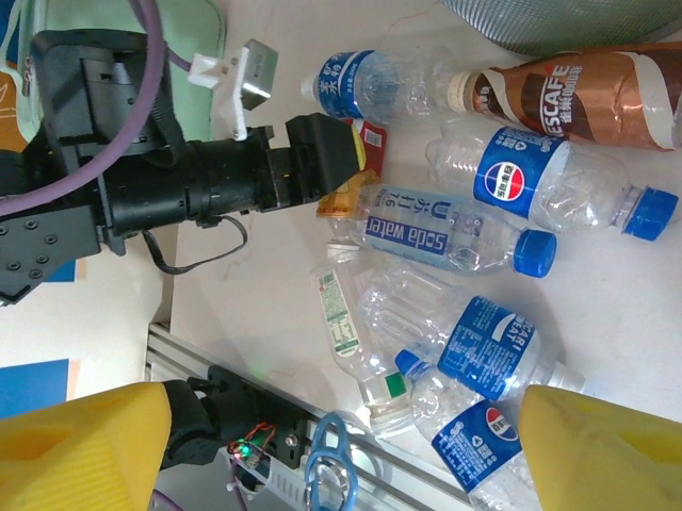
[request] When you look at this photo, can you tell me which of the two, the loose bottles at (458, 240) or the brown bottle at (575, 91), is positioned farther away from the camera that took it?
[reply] the loose bottles
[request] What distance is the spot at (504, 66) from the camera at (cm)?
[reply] approximately 33.6 centimeters
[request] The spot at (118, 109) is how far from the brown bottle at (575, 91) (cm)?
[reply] approximately 26.7 centimeters
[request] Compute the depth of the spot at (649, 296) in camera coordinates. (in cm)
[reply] approximately 26.9 centimeters
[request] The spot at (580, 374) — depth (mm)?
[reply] approximately 293 millimeters
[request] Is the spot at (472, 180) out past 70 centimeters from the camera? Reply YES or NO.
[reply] NO
